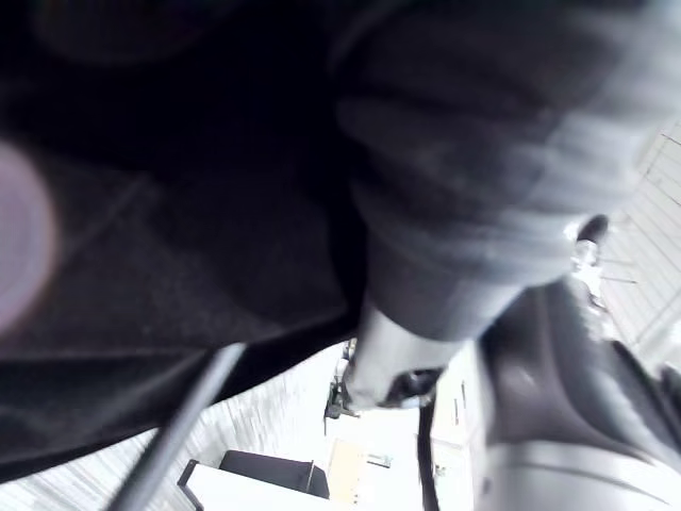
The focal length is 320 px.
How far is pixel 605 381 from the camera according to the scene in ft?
0.306

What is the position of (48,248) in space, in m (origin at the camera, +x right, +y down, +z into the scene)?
(-0.078, -0.005, 0.084)

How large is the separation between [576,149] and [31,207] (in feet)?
0.462

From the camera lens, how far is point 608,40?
0.069m

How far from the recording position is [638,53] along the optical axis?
7.1cm

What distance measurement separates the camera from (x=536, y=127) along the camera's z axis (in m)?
0.079

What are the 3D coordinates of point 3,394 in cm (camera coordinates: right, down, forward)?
(-8.7, 3.2, 7.9)

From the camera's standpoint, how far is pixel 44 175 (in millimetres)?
84

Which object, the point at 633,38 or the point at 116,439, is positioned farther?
the point at 116,439

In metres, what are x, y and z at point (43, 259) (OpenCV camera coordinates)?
(-0.079, -0.002, 0.083)

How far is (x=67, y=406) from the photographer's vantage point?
0.308 feet

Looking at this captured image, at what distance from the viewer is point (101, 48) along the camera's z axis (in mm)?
64

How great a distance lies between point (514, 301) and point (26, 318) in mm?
150

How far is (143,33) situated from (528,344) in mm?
134

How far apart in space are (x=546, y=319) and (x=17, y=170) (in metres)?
0.158

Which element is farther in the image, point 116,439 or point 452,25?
point 116,439

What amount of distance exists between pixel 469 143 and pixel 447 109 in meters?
0.010

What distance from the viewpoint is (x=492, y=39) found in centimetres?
7.2

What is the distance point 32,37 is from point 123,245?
0.173 ft

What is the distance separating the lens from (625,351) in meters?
0.105
